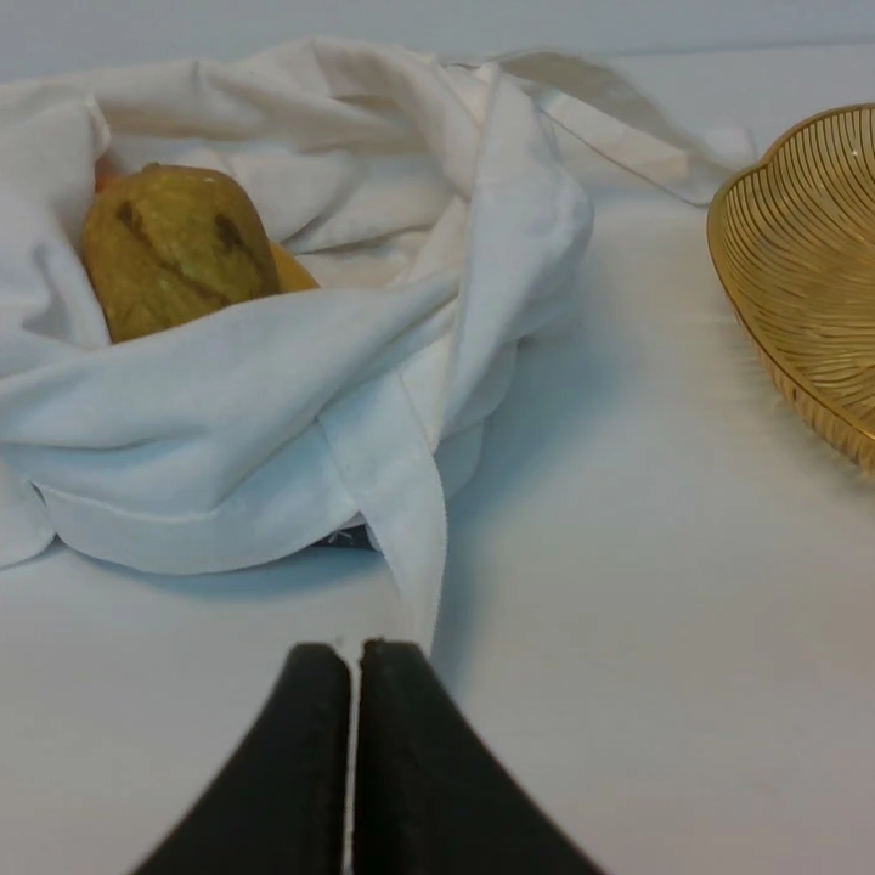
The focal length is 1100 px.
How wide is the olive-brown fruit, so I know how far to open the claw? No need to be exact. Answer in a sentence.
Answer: The olive-brown fruit is approximately 4 cm in width.
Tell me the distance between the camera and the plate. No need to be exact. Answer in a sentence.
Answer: The distance between the lens and the plate is 40 cm.
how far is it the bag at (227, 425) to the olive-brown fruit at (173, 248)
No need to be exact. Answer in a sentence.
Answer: A straight line from the bag to the olive-brown fruit would be 4 cm long.
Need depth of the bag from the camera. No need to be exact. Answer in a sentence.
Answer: Seen from the camera, the bag lies at a depth of 25 cm.
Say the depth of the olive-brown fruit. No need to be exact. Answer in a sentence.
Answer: From where the picture was taken, the olive-brown fruit is about 26 cm away.
